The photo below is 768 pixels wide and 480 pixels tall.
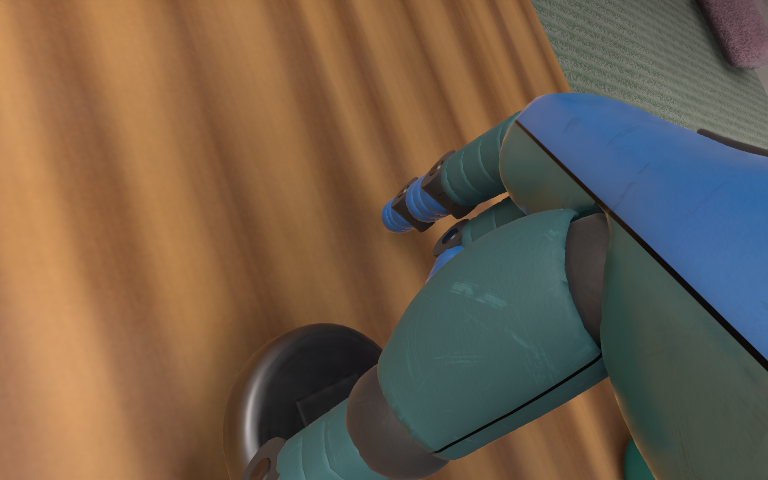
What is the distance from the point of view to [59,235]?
5.92 inches

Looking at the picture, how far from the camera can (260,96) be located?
210 mm

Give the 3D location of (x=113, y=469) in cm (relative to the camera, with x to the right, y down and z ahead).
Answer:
(-6.8, 5.7, 14.0)

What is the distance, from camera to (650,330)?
66 millimetres

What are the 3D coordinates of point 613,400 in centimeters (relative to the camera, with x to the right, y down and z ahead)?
(11.8, 8.3, 28.9)

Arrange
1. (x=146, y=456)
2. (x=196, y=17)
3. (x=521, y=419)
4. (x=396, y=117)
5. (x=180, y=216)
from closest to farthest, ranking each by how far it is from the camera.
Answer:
(x=521, y=419)
(x=146, y=456)
(x=180, y=216)
(x=196, y=17)
(x=396, y=117)

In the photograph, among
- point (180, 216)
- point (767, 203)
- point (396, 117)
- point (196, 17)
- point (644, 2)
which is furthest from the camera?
point (644, 2)

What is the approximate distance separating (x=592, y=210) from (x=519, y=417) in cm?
3.5

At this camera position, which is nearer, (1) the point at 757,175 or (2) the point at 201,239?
(1) the point at 757,175

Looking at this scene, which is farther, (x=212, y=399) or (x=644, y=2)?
(x=644, y=2)

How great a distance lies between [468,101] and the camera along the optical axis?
297 millimetres

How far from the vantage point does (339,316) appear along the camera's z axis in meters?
0.199

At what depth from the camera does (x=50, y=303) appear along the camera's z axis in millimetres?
144

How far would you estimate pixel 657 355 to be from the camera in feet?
0.214

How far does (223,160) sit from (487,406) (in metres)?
0.135

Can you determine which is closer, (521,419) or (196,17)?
(521,419)

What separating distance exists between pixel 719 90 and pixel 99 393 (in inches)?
54.45

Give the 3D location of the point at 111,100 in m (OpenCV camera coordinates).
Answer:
(-0.084, -0.043, 0.172)

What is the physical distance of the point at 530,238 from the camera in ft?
0.282

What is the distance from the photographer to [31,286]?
0.467ft

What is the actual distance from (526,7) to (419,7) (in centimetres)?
11.8

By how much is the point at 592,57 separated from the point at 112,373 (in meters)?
0.838

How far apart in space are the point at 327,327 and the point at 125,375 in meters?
0.055
